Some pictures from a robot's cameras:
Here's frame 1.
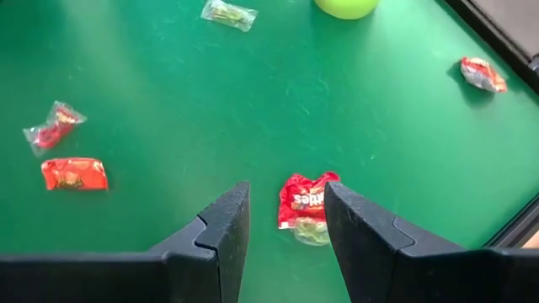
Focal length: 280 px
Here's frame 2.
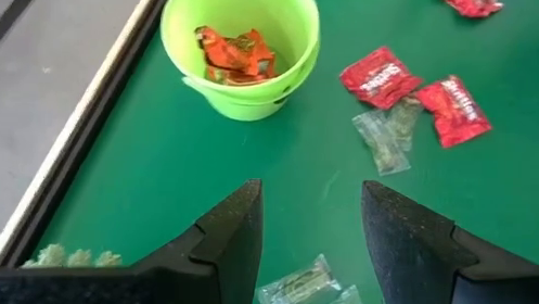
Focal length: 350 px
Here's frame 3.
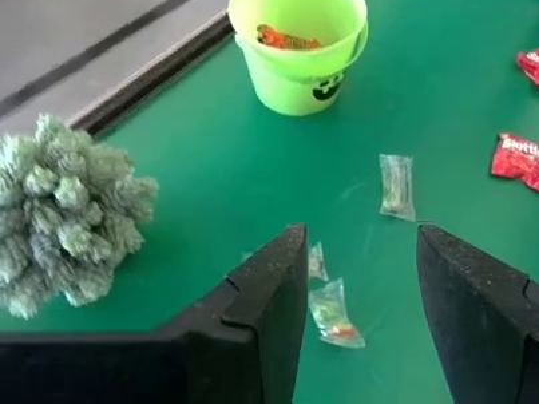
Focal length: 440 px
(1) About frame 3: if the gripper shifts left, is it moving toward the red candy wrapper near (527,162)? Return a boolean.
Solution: false
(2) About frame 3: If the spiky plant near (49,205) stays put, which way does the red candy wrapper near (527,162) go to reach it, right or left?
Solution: left
